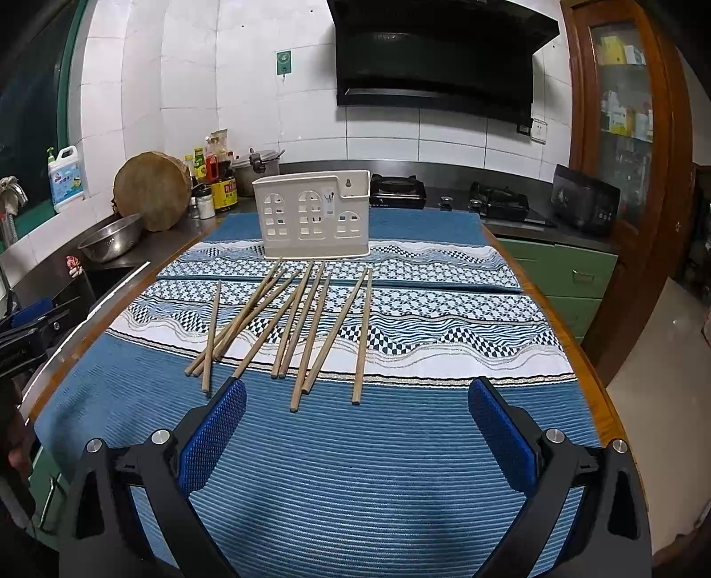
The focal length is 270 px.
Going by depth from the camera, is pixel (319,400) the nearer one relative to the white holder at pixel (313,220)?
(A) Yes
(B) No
(A)

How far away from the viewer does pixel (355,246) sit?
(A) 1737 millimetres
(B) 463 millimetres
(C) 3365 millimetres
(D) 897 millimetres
(B)

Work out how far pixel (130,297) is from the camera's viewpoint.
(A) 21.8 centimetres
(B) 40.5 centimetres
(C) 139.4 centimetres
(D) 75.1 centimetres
(B)

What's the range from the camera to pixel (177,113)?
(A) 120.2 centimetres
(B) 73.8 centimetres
(B)

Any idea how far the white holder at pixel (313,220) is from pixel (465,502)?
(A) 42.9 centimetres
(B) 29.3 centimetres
(A)

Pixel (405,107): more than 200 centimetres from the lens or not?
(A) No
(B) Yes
(A)

